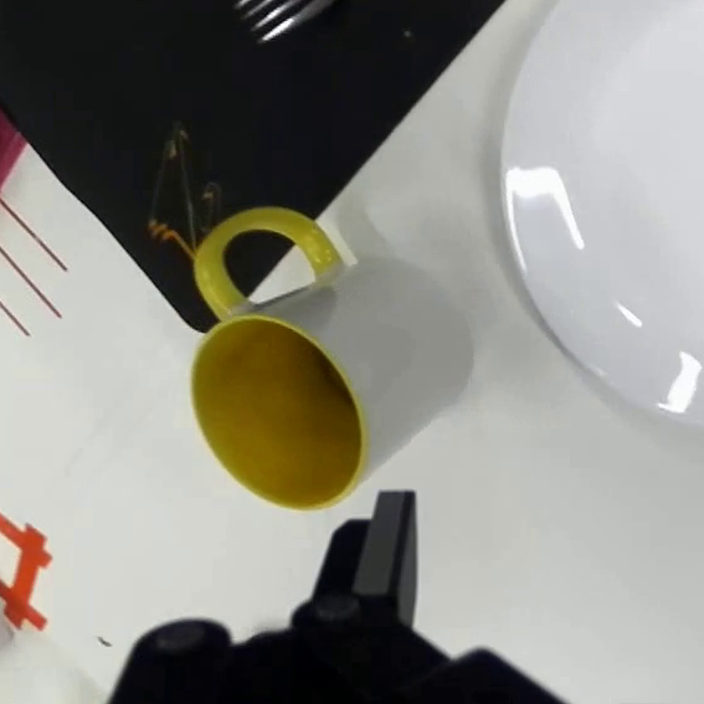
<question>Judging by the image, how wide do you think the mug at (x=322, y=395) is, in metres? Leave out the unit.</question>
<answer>0.112</answer>
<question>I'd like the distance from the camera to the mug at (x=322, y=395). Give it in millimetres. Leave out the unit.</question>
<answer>394</answer>
